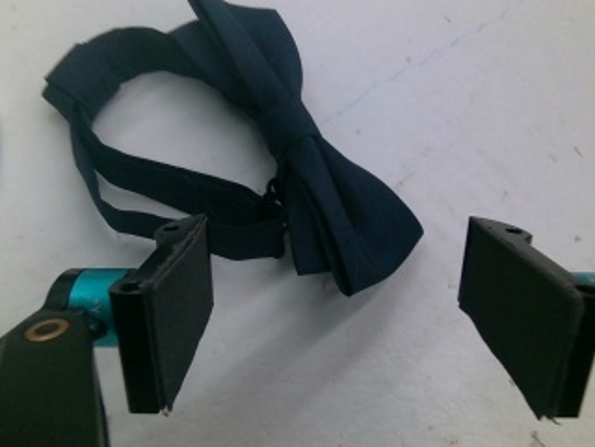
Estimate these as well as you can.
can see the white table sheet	true
